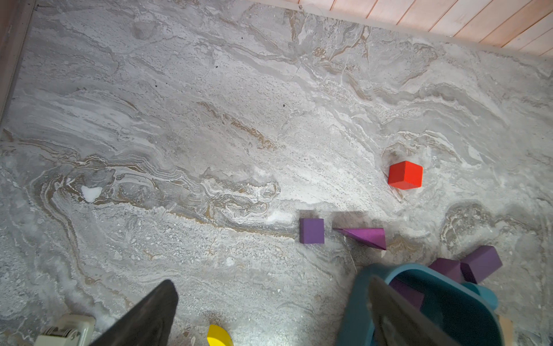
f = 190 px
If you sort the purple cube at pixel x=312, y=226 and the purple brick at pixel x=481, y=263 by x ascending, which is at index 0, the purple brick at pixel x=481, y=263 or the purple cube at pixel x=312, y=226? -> the purple cube
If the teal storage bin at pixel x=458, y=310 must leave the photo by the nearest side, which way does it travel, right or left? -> right
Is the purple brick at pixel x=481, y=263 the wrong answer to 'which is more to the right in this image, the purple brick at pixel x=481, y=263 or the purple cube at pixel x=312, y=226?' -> no
